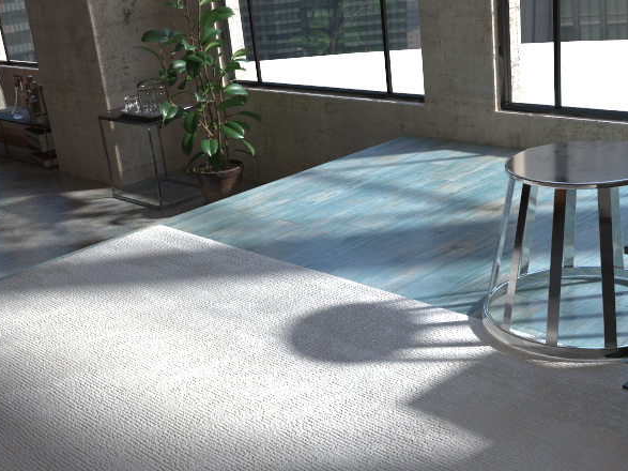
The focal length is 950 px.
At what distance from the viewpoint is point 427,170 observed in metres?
4.54

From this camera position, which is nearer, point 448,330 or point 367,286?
point 448,330

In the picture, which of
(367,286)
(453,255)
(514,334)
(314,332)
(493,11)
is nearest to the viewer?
(514,334)

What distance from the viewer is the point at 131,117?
6061mm

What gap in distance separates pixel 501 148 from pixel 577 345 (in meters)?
2.22

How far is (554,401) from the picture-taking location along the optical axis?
2.41m

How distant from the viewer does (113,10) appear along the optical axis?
639 cm

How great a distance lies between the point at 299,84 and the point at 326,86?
10.0 inches

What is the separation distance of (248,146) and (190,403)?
3328 millimetres

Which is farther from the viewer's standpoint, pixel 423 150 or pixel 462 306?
pixel 423 150

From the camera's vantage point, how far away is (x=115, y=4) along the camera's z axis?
21.0ft

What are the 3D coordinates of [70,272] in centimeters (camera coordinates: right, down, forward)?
(-96, 15, 372)

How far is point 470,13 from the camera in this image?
4724 mm

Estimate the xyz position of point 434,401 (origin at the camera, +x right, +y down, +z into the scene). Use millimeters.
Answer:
(315, 434, 2470)

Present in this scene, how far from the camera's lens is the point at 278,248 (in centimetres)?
373

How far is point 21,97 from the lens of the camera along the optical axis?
770 centimetres

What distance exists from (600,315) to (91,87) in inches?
180

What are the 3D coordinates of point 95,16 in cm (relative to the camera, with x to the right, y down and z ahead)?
(-145, -145, 631)

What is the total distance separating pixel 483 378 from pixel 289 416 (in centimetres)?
54

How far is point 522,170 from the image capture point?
8.84ft

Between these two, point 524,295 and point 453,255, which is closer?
point 524,295

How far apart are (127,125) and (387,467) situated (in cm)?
484

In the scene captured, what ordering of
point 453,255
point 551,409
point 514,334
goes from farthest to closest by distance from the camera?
point 453,255, point 514,334, point 551,409
